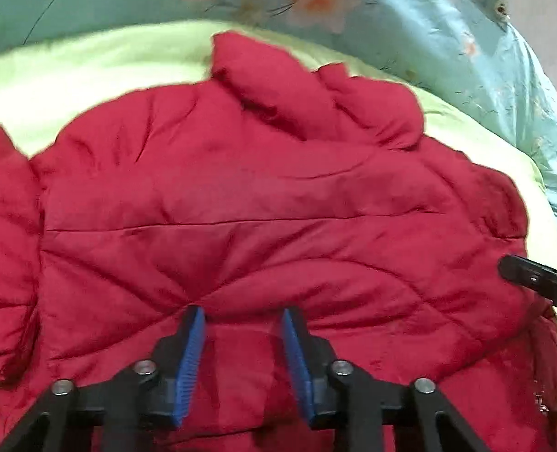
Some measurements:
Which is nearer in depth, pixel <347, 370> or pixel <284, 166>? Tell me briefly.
Of pixel <347, 370> and pixel <284, 166>, the one in front from the camera's view is pixel <347, 370>.
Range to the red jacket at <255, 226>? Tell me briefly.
The camera is separated from the red jacket at <255, 226> by 11.7 cm.
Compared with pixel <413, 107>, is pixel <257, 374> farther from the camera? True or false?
false
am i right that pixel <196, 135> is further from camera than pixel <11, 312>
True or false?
true
